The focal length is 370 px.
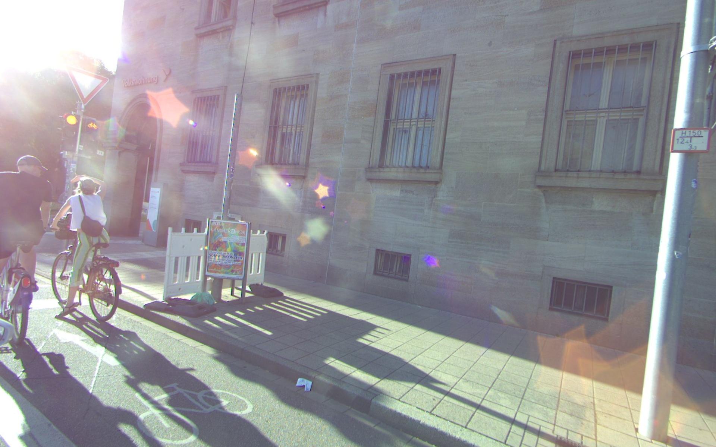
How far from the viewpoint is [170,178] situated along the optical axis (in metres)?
11.8

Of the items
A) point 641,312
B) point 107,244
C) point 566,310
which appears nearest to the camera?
point 107,244

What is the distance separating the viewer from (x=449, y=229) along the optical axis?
275 inches

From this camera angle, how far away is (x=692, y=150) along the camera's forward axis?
3.04 meters

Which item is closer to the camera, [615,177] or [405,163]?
[615,177]

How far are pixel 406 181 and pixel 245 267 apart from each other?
11.6 feet

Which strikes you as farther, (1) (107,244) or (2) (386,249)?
(2) (386,249)

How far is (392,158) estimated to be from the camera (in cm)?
808

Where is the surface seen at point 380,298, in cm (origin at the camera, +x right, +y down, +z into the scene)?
(43, 128, 753)

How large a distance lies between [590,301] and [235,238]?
18.8 feet

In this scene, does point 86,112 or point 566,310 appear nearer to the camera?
point 566,310

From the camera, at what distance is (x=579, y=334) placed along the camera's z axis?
19.0 ft

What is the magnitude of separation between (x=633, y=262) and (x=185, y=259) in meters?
6.69

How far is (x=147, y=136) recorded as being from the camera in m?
14.5

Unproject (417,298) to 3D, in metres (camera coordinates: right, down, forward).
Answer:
(1.13, 1.23, 7.22)

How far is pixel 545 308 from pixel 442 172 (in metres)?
2.92

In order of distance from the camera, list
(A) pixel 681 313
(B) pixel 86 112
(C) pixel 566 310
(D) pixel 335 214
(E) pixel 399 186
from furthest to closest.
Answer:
(B) pixel 86 112 → (D) pixel 335 214 → (E) pixel 399 186 → (C) pixel 566 310 → (A) pixel 681 313

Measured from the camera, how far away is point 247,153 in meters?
9.97

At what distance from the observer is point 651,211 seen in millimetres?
5435

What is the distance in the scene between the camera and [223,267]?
18.9 feet

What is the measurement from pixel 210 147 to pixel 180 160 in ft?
5.25

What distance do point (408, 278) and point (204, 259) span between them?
12.7 ft

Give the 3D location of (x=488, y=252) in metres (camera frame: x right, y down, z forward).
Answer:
(2.31, 0.33, 6.58)
